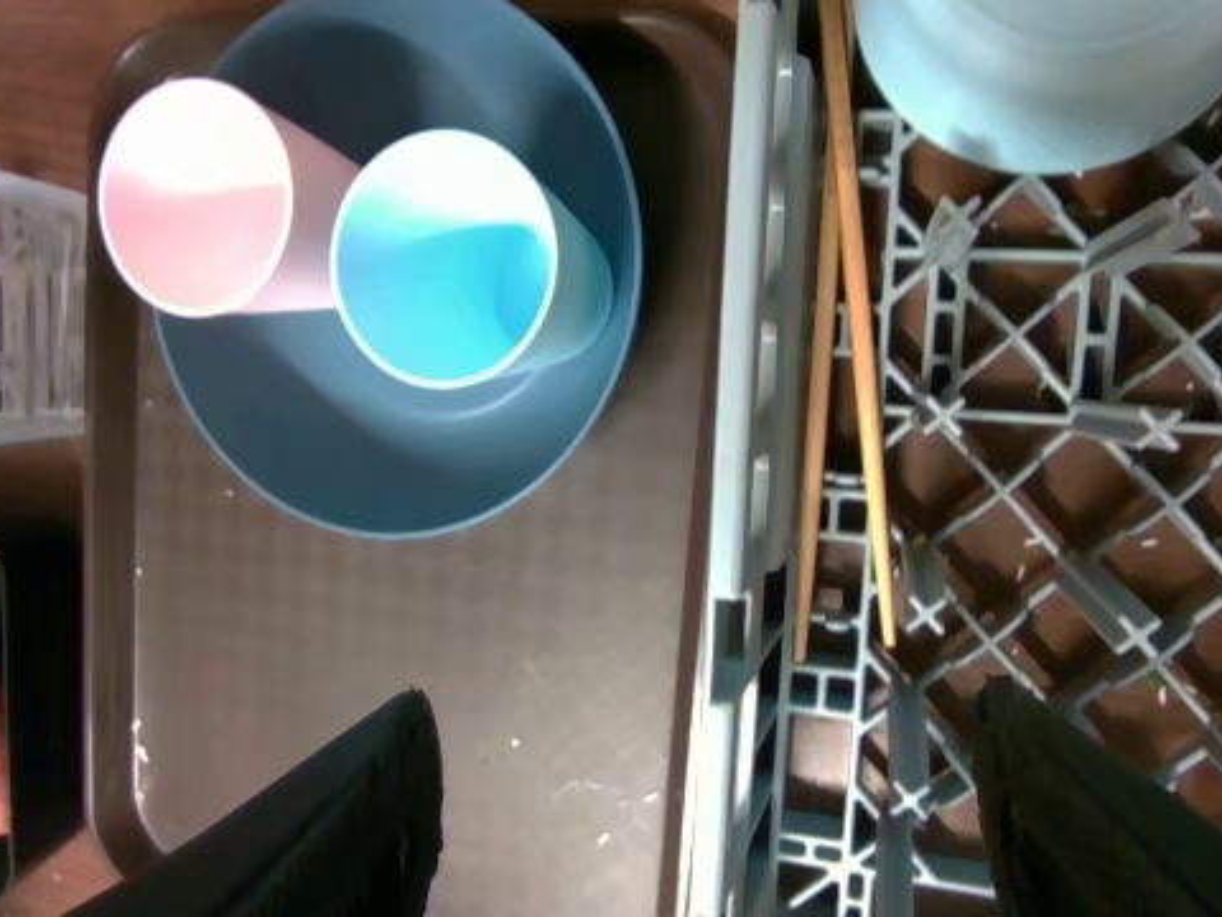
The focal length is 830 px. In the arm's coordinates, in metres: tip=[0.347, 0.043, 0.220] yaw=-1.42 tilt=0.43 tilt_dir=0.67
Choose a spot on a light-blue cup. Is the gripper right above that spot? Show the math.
Light-blue cup: pixel (469, 263)
Where the gripper would land: (821, 521)
Error right in the image ≈ -0.134 m
Error up in the image ≈ 0.094 m
Image right, in the arm's axes = (cos(yaw), sin(yaw)) = (cos(-1.42), sin(-1.42)) = (0.150, -0.989)
Image up, in the arm's axes = (-sin(yaw), cos(yaw)) = (0.989, 0.150)
Move = error right × image right + error up × image up = -0.134 × (0.150, -0.989) + 0.094 × (0.989, 0.150) = (0.073, 0.147) m
New position = tip + move = (0.347, 0.043) + (0.073, 0.147) = (0.420, 0.190) m
Distance to move = √(0.073² + 0.147²) = 0.164 m
Lined up (within 0.02 m)? 0.164 ≥ 0.02, so no
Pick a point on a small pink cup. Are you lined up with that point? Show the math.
Small pink cup: pixel (225, 182)
Where the gripper would land: (821, 521)
Error right in the image ≈ -0.193 m
Error up in the image ≈ 0.113 m
Image right, in the arm's axes = (cos(yaw), sin(yaw)) = (cos(-1.42), sin(-1.42)) = (0.150, -0.989)
Image up, in the arm's axes = (-sin(yaw), cos(yaw)) = (0.989, 0.150)
Move = error right × image right + error up × image up = -0.193 × (0.150, -0.989) + 0.113 × (0.989, 0.150) = (0.083, 0.208) m
New position = tip + move = (0.347, 0.043) + (0.083, 0.208) = (0.430, 0.251) m
Distance to move = √(0.083² + 0.208²) = 0.224 m
Lined up (within 0.02 m)? 0.224 ≥ 0.02, so no
